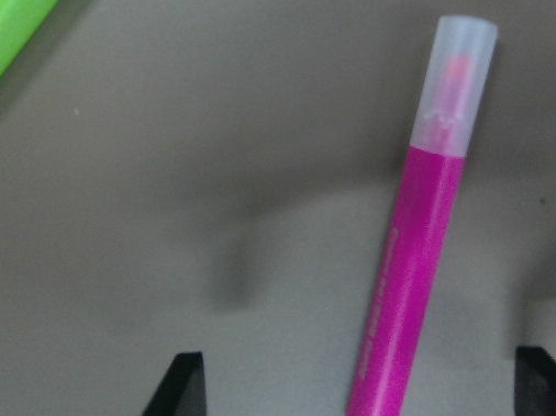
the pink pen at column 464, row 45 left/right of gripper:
Right.
